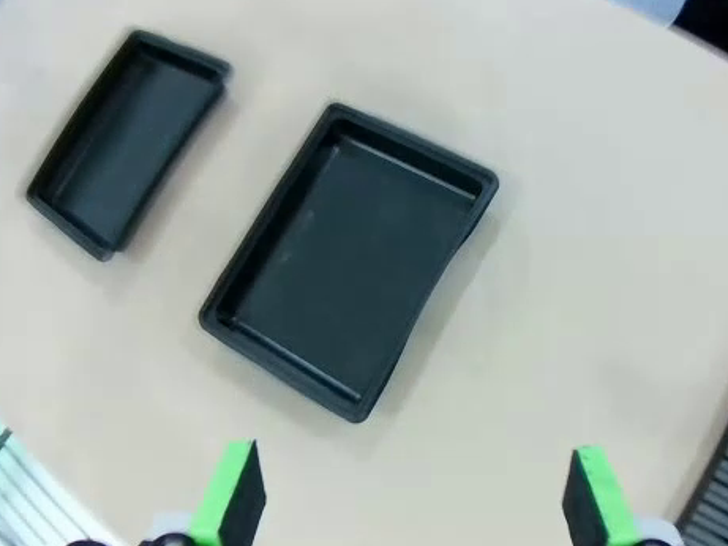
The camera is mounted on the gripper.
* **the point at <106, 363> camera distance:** 17.0 in
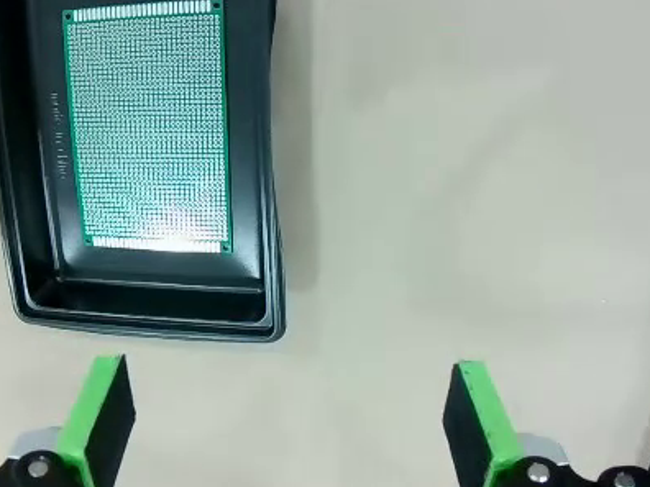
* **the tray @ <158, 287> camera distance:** 11.4 in
